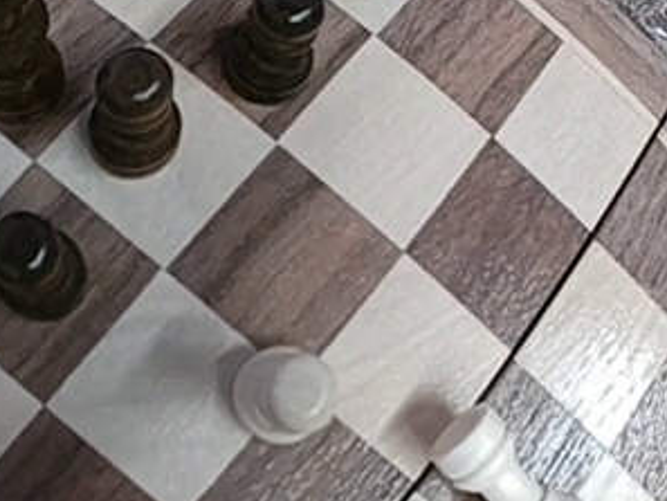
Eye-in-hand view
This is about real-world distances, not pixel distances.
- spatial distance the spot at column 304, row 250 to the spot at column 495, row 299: 4 cm
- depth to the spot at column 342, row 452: 13 cm
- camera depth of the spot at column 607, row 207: 15 cm
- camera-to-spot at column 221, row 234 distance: 13 cm
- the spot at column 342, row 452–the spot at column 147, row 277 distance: 4 cm
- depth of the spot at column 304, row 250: 13 cm
